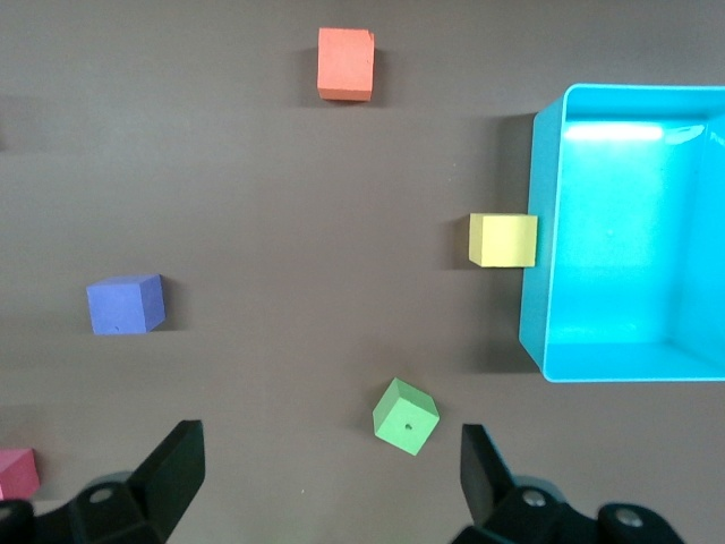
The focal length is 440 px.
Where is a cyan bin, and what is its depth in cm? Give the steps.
Pixel: (544, 227)
Edges: (621, 85), (621, 381)
Size in pixels = 381 − 85 = 296 px
Real size ≈ 32.2 cm
Depth = focal length × real size ÷ size in pixels = 440 × 32.2 ÷ 296 = 47.9 cm
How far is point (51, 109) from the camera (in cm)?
52.5
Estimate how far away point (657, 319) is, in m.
0.591
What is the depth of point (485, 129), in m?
0.542
